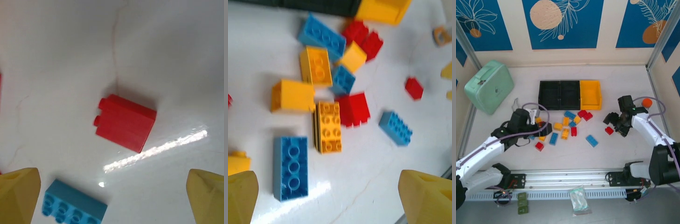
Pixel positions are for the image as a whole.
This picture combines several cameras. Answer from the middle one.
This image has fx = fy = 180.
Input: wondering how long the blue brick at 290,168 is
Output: 63 mm.
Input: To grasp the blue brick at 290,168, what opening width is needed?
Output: 37 mm, roughly.
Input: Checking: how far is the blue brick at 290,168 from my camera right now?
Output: It's about 196 mm away.
